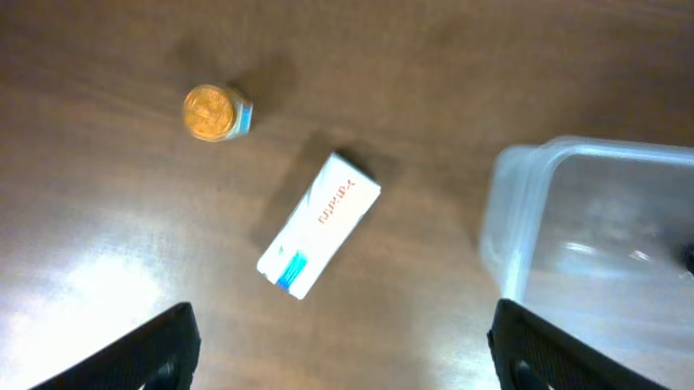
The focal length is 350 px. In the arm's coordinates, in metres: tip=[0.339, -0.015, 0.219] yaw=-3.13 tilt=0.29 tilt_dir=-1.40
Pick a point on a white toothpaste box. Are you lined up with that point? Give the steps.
White toothpaste box: pixel (343, 193)
Going straight down, the gripper lands at: (359, 196)
Gap right in the image ~ -0.014 m
Gap up in the image ~ 0.003 m
Image right, in the arm's axes = (cos(yaw), sin(yaw)) = (cos(-3.13), sin(-3.13)) = (-1.000, -0.012)
Image up, in the arm's axes = (-sin(yaw), cos(yaw)) = (0.012, -1.000)
Move = gap right * image right + gap up * image up = -0.014 * (-1.000, -0.012) + 0.003 * (0.012, -1.000) = (0.014, -0.003) m
Goal = tip + move = (0.339, -0.015) + (0.014, -0.003) = (0.353, -0.018) m
Length of the move = sqrt(0.014**2 + (-0.003)**2) = 0.014 m
Lined up (within 0.02 m)? 0.014 < 0.02, so yes
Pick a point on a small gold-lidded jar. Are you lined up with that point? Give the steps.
Small gold-lidded jar: pixel (218, 109)
Going straight down, the gripper lands at: (359, 196)
Gap right in the image ~ -0.105 m
Gap up in the image ~ 0.068 m
Image right, in the arm's axes = (cos(yaw), sin(yaw)) = (cos(-3.13), sin(-3.13)) = (-1.000, -0.012)
Image up, in the arm's axes = (-sin(yaw), cos(yaw)) = (0.012, -1.000)
Move = gap right * image right + gap up * image up = -0.105 * (-1.000, -0.012) + 0.068 * (0.012, -1.000) = (0.106, -0.067) m
Goal = tip + move = (0.339, -0.015) + (0.106, -0.067) = (0.445, -0.082) m
Length of the move = sqrt(0.106**2 + (-0.067)**2) = 0.125 m
Lined up (within 0.02 m)? 0.125 >= 0.02, so no
